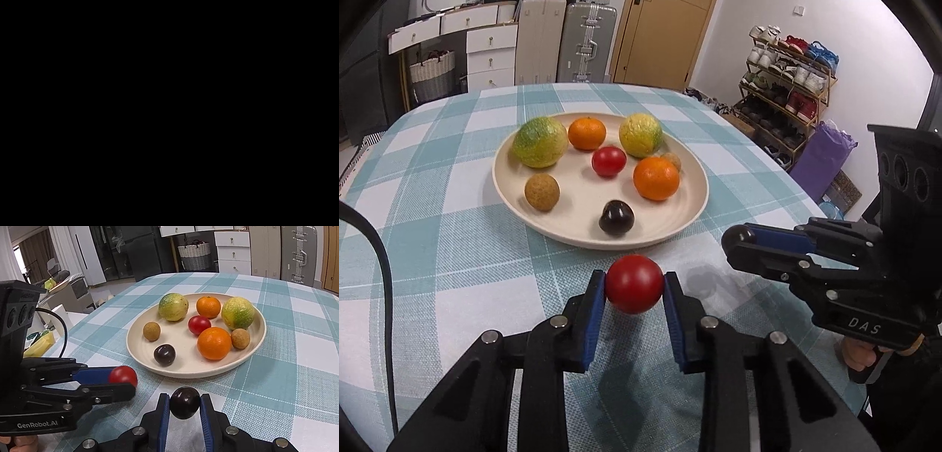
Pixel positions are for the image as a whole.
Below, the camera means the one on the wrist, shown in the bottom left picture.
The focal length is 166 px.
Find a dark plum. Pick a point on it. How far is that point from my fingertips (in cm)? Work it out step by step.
Where the fingertips would meet: pixel (184, 403), depth ≈ 12.9 cm
Dark plum: pixel (185, 402), depth ≈ 11.7 cm
Forward = object depth - fingertip depth = 11.7 - 12.9 = -1.2 cm
Right of the fingertips ≈ 0.0 cm
Down from the fingertips ≈ -0.4 cm
Straight-line distance = sqrt(forward^2 + right^2 + down^2) = sqrt((-1.2)^2 + 0.0^2 + (-0.4)^2) = 1.3 cm
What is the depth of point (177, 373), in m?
0.162
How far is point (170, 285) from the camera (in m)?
0.447
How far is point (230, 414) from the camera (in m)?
0.149
